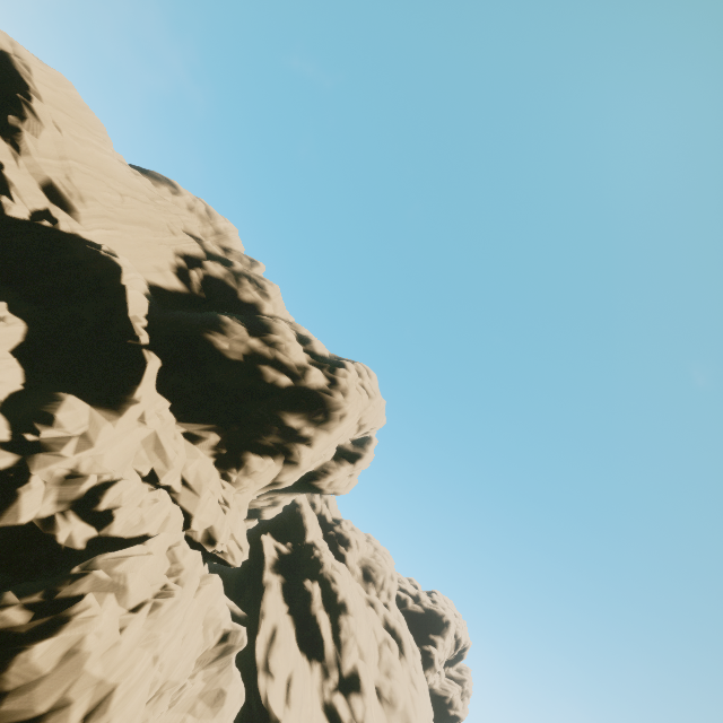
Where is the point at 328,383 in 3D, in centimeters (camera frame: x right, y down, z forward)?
(-242, 160, 2630)

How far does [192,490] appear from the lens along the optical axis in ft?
58.7

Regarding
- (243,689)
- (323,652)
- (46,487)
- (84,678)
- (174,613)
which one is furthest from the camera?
(323,652)

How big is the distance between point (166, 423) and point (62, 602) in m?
8.80

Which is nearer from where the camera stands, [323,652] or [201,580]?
[201,580]

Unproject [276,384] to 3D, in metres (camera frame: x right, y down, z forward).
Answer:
(-5.47, 1.48, 23.17)

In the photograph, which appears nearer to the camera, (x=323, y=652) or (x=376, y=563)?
(x=323, y=652)

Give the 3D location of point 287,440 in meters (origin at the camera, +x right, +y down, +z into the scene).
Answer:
(-4.86, 5.16, 23.75)

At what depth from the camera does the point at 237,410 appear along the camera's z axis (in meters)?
22.2

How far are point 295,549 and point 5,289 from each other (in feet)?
120

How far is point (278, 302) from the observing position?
110ft

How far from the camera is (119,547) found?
43.9 feet

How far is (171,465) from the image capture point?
17.0 m

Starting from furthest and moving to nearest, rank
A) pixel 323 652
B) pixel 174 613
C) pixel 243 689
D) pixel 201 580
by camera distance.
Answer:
pixel 323 652 → pixel 243 689 → pixel 201 580 → pixel 174 613

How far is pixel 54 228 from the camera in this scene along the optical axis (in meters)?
19.7

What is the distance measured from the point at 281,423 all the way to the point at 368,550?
3609cm

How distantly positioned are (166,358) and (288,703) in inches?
987

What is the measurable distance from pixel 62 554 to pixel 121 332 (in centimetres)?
1064

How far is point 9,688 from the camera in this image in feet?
32.3

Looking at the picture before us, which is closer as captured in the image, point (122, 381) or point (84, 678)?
point (84, 678)

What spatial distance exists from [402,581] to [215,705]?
49789 mm

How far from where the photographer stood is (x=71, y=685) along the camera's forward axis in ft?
35.5

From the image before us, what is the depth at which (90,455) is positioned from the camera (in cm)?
1391
